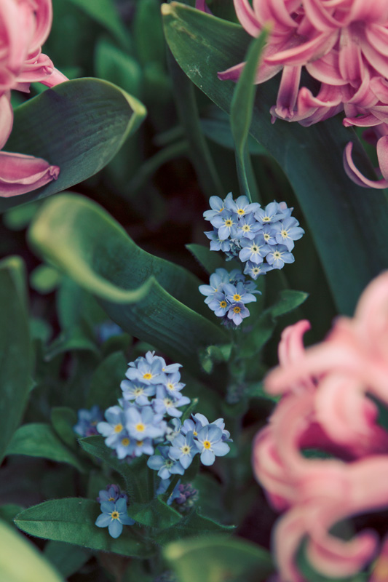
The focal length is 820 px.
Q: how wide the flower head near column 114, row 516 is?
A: 0.010 metres.
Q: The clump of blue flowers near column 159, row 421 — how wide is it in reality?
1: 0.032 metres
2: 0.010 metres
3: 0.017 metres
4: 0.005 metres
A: 1
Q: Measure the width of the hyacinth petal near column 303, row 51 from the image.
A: 0.005 metres.
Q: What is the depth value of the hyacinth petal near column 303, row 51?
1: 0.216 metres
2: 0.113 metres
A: 1
